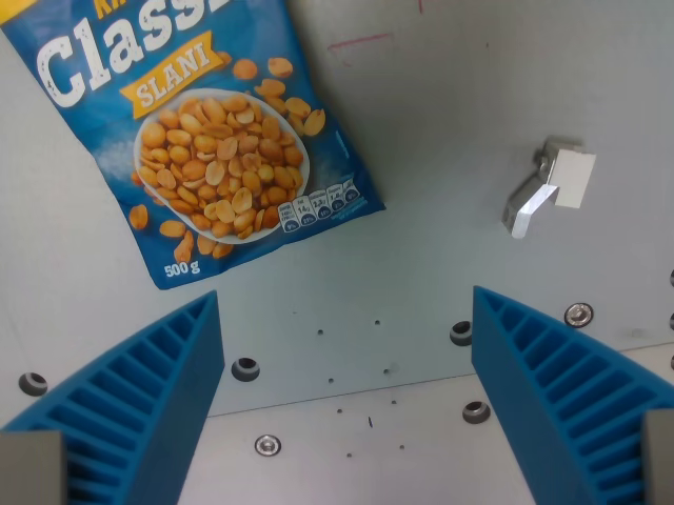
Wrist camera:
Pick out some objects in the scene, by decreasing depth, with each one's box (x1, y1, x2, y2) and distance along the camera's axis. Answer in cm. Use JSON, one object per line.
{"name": "small metal bracket", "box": [502, 139, 596, 239], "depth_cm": 34.5}
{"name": "blue peanut bag", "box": [3, 0, 384, 289], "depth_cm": 31.6}

